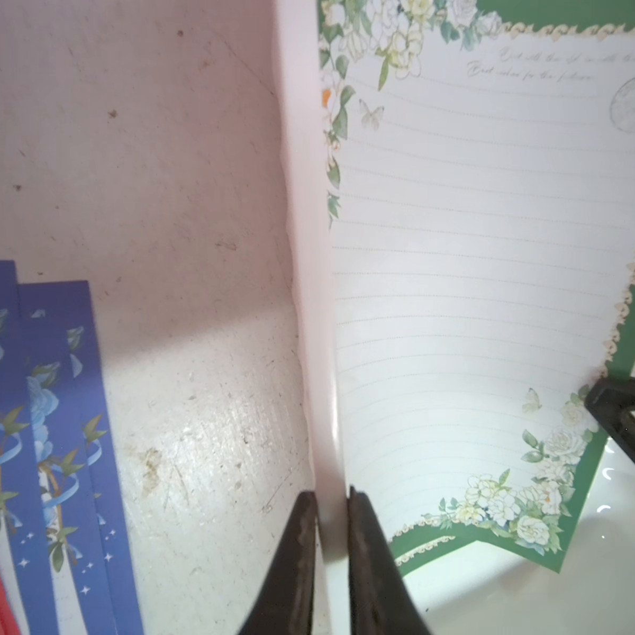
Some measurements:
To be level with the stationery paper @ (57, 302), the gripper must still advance 4.7 centimetres.
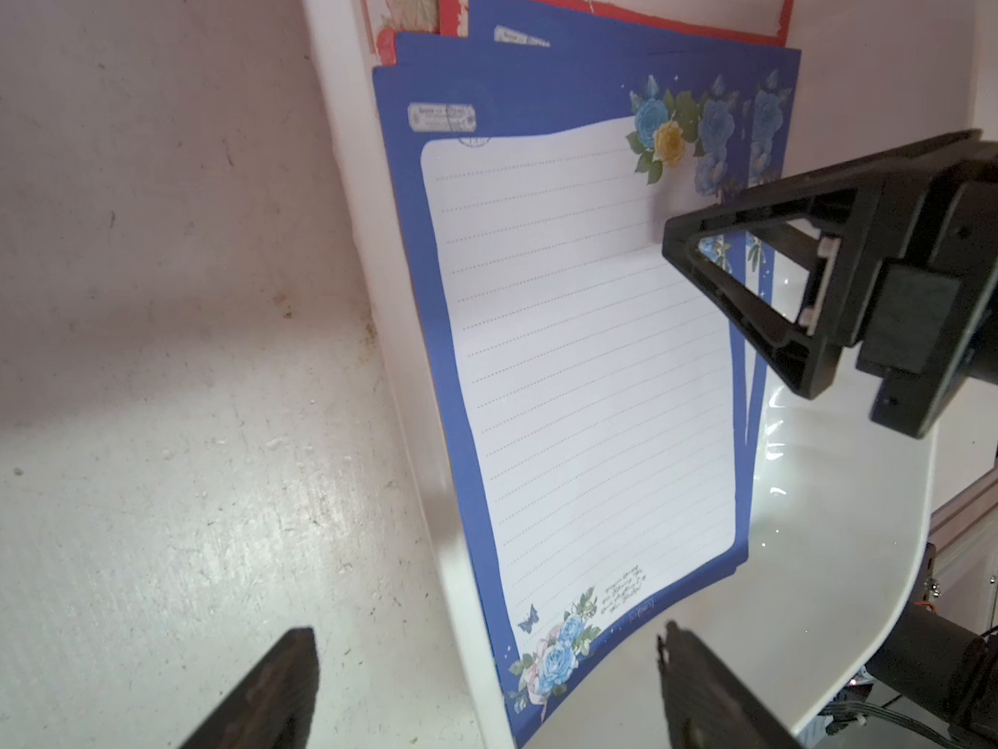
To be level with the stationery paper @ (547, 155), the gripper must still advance 13.5 centimetres.
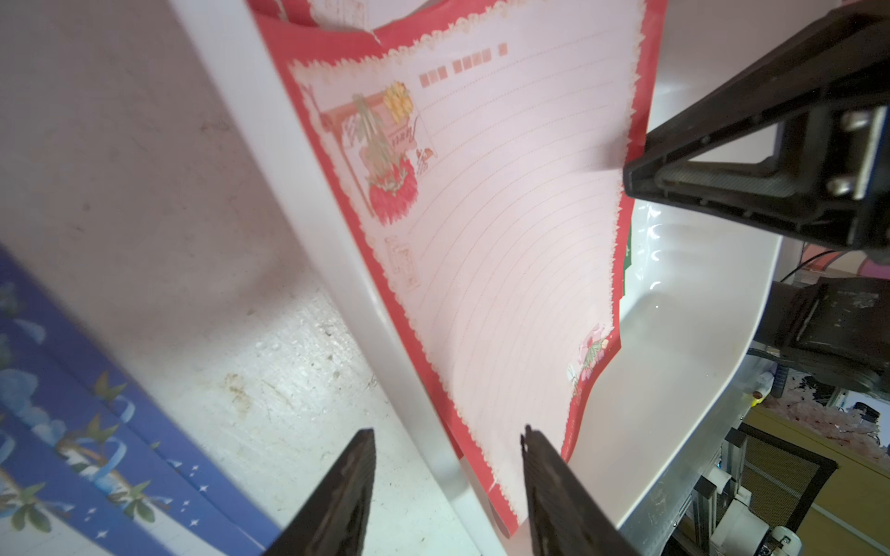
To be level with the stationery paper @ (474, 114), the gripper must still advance 6.7 centimetres.
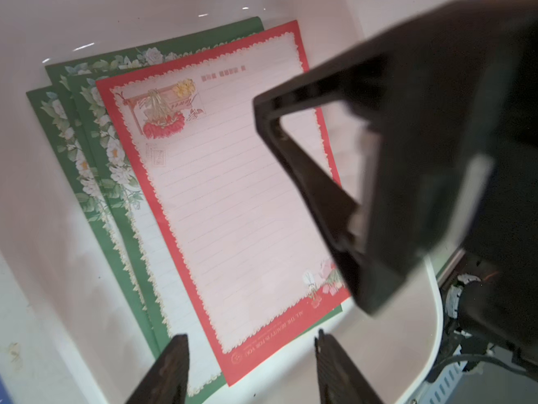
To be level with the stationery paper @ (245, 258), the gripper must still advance 12.9 centimetres.
